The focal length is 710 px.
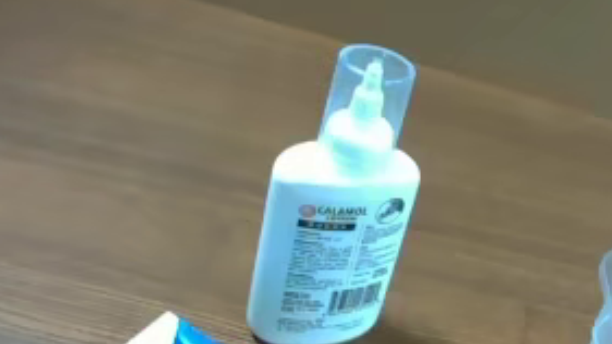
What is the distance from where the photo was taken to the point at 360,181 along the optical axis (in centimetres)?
27.2

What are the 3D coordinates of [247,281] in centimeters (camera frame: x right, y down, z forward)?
(-2.7, 5.3, 35.6)

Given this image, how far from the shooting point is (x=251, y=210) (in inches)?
15.85

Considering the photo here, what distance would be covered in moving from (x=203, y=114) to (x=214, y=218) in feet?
0.350

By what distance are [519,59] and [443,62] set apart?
0.218 ft

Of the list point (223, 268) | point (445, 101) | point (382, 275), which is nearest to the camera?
point (382, 275)

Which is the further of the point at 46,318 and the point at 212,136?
the point at 212,136

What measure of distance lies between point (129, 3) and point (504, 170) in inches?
12.87

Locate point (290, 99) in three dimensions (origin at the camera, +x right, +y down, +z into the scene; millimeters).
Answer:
(-9, -52, 515)

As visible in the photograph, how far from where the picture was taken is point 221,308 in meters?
0.338

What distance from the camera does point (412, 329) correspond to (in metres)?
0.344

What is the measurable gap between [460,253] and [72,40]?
12.20 inches

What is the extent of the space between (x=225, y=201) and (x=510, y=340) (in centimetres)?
17.1

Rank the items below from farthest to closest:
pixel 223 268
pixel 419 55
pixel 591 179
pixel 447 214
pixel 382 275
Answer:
pixel 419 55, pixel 591 179, pixel 447 214, pixel 223 268, pixel 382 275

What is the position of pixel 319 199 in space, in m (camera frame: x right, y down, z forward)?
(0.006, 0.010, 0.275)

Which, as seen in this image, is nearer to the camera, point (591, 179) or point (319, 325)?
point (319, 325)

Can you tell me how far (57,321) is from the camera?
1.050 feet

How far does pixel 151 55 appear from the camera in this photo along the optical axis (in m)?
0.533

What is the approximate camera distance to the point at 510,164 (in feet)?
1.618

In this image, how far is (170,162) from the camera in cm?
42.8

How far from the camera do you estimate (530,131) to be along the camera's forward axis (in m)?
0.542

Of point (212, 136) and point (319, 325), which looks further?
point (212, 136)

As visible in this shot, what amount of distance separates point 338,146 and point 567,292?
0.636 ft
